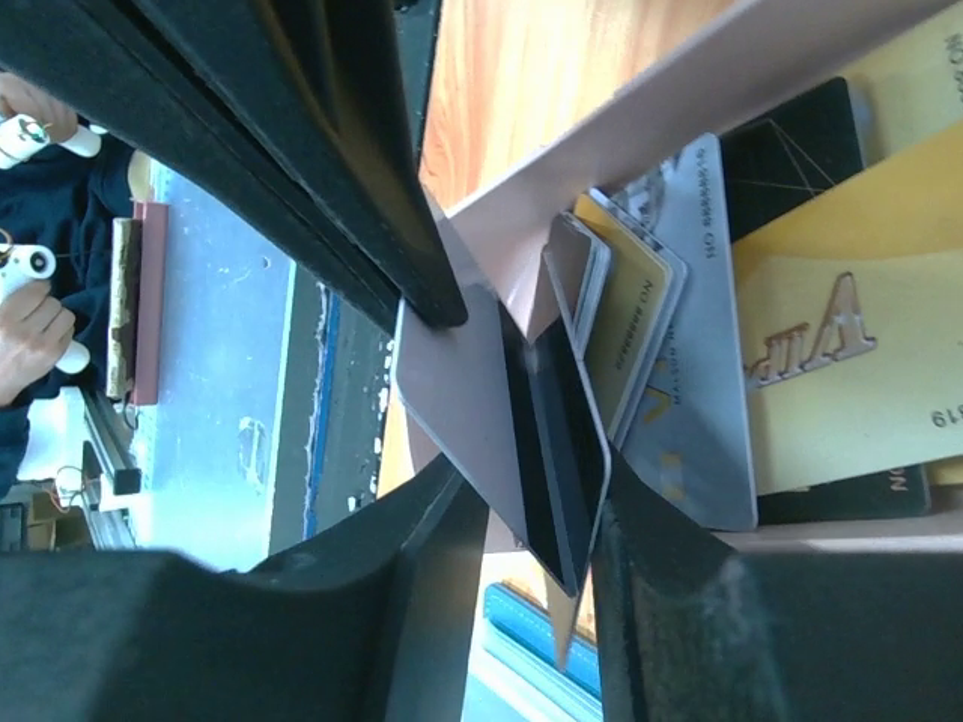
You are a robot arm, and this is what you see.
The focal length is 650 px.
- How much lateral travel brings the tool tip in line with the card at pixel x=944, y=342? Tell me briefly.
- Should be 7.2 cm right.
